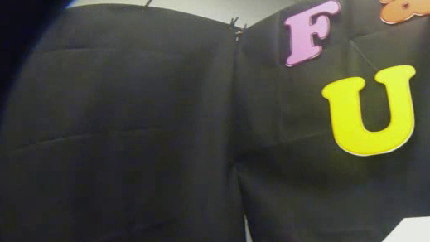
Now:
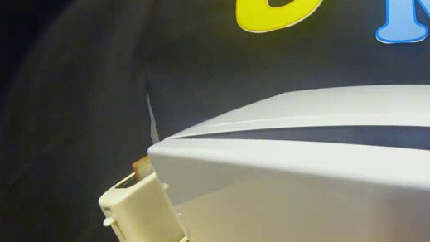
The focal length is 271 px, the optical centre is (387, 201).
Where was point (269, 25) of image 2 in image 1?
[369, 149]
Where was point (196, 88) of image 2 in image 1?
[298, 194]
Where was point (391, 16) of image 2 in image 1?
out of view
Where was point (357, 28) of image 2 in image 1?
out of view
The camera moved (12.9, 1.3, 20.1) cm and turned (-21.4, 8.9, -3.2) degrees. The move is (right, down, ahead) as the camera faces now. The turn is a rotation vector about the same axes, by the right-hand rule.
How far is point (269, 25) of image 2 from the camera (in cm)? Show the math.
In image 1: (369, 149)
Lens distortion: too large to triangulate
Depth by eye ≈ 49.1 cm
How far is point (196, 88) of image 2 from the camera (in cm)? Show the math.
In image 1: (298, 194)
Lens distortion: too large to triangulate
Depth by eye ≈ 59.4 cm
